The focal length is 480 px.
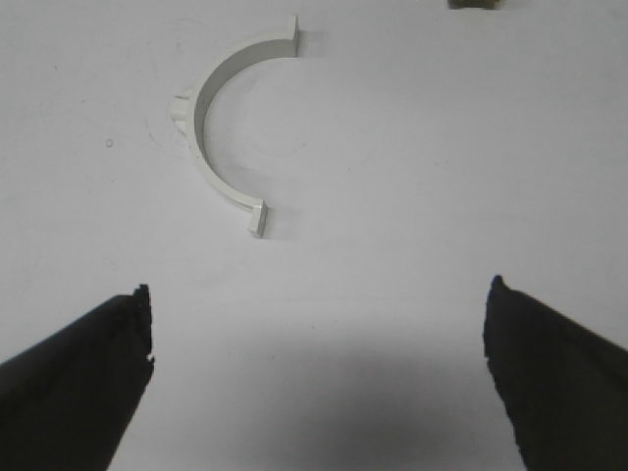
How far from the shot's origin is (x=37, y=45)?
0.353 meters

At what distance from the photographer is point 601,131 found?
314mm

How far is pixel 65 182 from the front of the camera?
0.325 m

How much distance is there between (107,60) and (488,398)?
0.336m

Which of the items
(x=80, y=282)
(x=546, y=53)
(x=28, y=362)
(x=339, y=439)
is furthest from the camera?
(x=546, y=53)

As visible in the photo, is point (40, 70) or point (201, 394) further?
point (40, 70)

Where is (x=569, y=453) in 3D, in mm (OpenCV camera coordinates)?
(40, 38, 76)

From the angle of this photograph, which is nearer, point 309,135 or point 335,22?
point 309,135

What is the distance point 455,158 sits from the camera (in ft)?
1.035

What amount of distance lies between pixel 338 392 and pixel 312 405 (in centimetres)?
1.7

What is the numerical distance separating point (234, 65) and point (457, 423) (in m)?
0.267

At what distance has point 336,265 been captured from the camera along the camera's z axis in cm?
30.2

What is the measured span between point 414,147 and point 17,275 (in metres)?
0.269

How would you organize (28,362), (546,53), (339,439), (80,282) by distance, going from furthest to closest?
(546,53), (80,282), (339,439), (28,362)

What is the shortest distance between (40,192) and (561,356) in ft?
1.091

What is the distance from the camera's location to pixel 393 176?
0.315 metres

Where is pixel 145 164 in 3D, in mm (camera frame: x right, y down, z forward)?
(-114, -33, 326)

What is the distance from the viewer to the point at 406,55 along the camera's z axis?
337mm

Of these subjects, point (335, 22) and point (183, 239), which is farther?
point (335, 22)

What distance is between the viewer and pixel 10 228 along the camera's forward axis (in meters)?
0.318

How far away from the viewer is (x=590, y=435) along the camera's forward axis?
0.237 ft

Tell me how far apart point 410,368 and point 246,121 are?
192 mm

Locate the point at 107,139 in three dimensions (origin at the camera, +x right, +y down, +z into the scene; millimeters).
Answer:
(-142, -51, 331)
